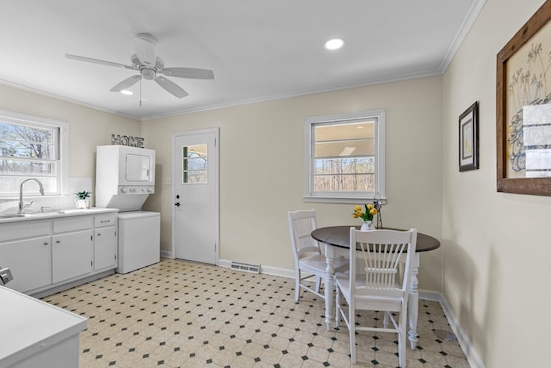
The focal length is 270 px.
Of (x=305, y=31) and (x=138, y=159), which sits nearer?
(x=305, y=31)

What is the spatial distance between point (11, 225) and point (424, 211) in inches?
175

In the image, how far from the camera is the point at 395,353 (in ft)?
6.82

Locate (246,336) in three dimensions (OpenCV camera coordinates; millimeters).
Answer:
(-250, 1304, 2282)

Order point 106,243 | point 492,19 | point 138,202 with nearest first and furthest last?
point 492,19 → point 106,243 → point 138,202

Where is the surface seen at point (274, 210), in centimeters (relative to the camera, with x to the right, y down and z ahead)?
(-2, 37, 379)

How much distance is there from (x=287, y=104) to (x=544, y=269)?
10.1ft

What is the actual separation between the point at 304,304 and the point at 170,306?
1.42m

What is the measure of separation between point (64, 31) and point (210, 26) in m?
1.19

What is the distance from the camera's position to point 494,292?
1661mm

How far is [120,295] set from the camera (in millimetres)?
3049

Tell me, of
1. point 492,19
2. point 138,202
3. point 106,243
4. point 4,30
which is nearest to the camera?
point 492,19

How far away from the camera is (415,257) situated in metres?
2.07

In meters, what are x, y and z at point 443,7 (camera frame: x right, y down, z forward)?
(1.20, -1.26, 1.97)

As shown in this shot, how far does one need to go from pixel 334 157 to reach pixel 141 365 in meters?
2.90

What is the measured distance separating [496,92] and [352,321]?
1.75 metres

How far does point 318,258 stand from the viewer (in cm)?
289

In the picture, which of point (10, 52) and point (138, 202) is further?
point (138, 202)

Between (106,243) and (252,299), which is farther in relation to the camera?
(106,243)

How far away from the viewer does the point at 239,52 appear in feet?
8.41

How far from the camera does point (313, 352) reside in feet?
6.82

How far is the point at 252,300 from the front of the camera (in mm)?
2974

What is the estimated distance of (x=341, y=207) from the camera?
340 cm
